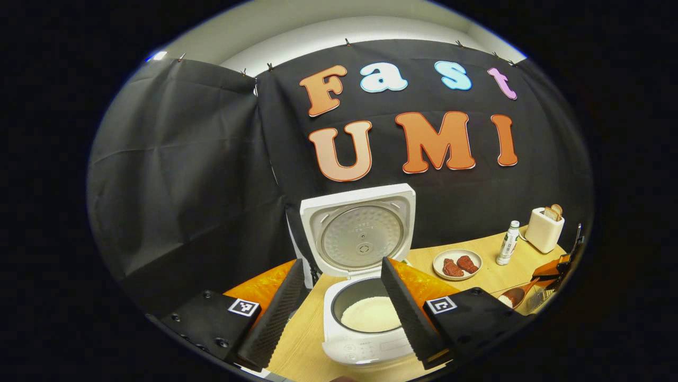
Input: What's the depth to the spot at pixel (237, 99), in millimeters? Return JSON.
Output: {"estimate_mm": 733}
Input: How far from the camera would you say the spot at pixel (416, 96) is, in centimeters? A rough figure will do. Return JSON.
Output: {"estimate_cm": 60}
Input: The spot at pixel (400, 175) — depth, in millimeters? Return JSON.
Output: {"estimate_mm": 729}
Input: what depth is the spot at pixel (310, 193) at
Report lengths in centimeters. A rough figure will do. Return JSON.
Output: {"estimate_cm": 102}
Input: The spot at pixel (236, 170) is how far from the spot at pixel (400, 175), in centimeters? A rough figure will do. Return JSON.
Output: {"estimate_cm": 78}
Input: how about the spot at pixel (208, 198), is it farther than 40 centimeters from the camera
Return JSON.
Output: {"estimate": true}
